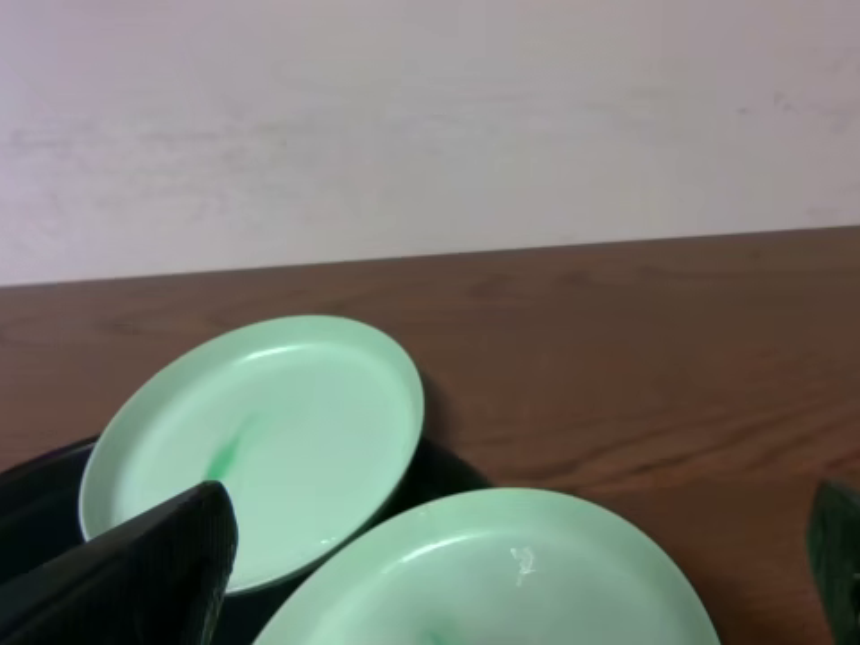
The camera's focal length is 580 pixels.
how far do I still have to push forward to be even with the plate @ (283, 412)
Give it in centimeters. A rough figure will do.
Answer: 23 cm
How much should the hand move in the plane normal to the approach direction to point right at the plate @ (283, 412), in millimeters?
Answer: Left by 142 mm, down by 130 mm
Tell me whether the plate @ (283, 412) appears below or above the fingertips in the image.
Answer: Above
